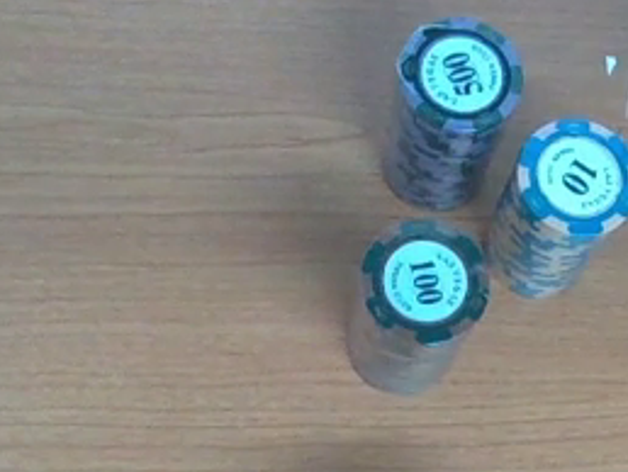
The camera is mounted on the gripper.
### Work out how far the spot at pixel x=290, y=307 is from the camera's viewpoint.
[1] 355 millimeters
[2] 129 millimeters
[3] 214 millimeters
1

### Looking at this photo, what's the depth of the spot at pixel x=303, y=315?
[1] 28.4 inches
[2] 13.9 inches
2

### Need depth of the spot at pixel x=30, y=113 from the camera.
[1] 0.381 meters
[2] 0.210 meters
1

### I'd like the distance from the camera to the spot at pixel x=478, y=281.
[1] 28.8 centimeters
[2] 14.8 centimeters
1

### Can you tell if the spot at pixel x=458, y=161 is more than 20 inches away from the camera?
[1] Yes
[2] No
2

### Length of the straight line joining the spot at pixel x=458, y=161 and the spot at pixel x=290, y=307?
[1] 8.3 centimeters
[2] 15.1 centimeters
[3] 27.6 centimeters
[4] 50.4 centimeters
1

